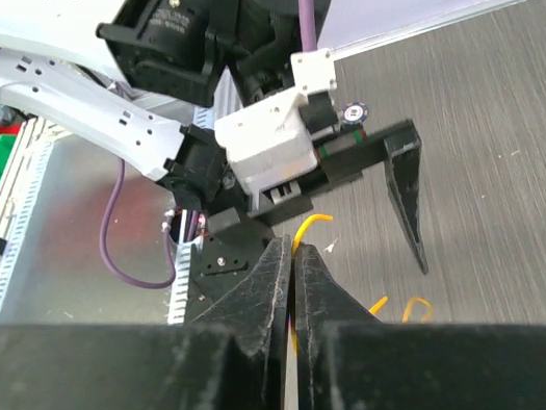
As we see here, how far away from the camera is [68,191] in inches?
32.85

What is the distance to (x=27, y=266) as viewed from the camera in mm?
784

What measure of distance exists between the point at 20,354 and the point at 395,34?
0.73 metres

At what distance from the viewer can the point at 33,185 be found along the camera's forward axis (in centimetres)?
88.9

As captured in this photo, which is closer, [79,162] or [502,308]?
[502,308]

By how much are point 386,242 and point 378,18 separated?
0.41 m

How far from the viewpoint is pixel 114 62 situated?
1.102 feet

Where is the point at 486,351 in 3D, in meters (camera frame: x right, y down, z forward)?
(0.016, 0.011, 0.032)

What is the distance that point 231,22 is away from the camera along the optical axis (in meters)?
0.28

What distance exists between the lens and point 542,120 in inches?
20.10

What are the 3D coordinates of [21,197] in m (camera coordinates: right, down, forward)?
(-0.480, -0.015, 0.889)

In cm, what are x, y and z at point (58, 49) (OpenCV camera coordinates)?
(-16.3, -11.9, 35.2)

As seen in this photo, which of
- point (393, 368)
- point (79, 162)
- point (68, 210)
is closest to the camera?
point (393, 368)

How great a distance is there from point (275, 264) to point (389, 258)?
1.386 feet

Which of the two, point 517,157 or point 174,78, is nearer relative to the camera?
point 174,78

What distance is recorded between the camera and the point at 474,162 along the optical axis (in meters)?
0.52

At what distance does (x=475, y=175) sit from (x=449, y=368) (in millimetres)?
538

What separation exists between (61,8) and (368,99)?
0.42 metres

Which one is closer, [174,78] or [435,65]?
[174,78]

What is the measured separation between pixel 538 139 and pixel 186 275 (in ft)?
1.57

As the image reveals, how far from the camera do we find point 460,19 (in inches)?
25.19

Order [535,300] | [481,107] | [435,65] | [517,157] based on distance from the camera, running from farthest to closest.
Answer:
1. [435,65]
2. [481,107]
3. [517,157]
4. [535,300]

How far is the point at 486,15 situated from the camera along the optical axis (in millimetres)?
621
